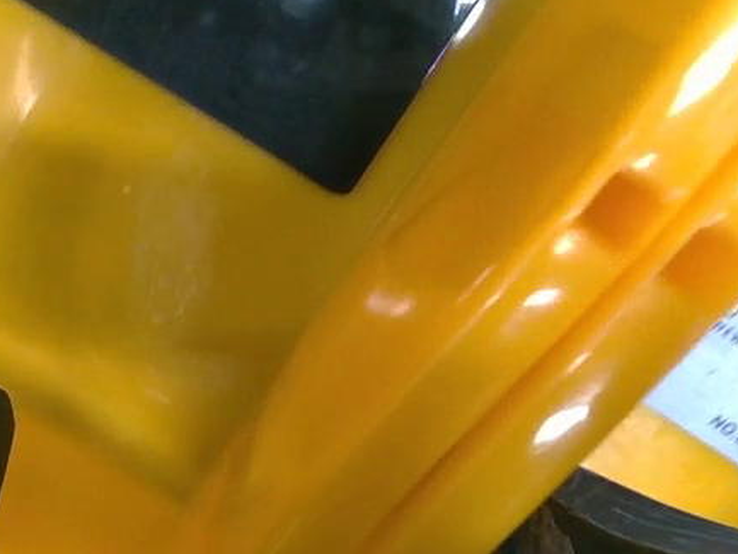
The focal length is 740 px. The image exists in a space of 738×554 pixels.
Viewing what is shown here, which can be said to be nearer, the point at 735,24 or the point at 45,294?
the point at 735,24

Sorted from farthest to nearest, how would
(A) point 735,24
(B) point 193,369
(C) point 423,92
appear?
(B) point 193,369
(C) point 423,92
(A) point 735,24

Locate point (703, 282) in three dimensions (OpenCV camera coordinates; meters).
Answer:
(0.031, 0.001, 0.077)

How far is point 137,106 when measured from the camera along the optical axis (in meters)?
0.151

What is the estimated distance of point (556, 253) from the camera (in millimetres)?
78

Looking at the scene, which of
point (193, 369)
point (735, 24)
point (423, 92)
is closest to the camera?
point (735, 24)

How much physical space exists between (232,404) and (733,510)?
4.54 inches

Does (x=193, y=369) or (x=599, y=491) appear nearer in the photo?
(x=599, y=491)

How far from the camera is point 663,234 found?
0.078 m

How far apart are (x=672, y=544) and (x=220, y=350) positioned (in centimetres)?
11.6

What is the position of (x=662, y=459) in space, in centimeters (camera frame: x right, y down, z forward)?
(6.4, 4.1, 17.4)

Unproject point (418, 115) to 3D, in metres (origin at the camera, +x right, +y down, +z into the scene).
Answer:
(0.009, -0.032, 0.150)

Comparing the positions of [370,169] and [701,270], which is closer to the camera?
[701,270]

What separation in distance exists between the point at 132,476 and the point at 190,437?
1.9 centimetres

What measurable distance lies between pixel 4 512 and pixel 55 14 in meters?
0.108

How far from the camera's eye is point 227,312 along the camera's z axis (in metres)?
0.165

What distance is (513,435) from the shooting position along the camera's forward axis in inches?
3.25

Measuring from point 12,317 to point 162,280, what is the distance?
40mm

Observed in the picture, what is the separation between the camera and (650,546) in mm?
70

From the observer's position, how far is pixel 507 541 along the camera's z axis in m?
0.095

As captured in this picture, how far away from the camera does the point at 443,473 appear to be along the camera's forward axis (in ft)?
0.281

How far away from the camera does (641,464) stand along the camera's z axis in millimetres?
175

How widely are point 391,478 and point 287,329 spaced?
3.28 inches
